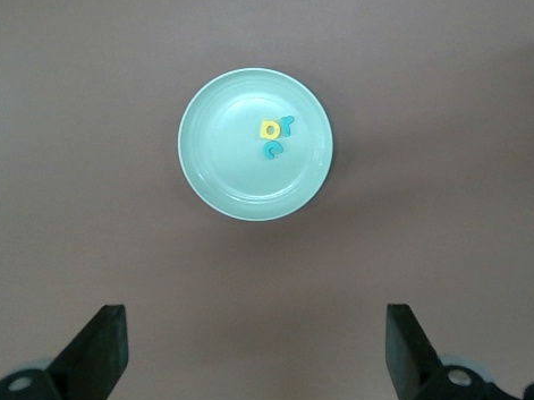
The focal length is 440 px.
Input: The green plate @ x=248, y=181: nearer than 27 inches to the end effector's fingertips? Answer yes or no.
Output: Yes.
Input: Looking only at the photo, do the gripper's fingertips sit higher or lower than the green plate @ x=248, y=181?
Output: Lower.
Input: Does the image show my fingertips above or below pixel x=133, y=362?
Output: Above.
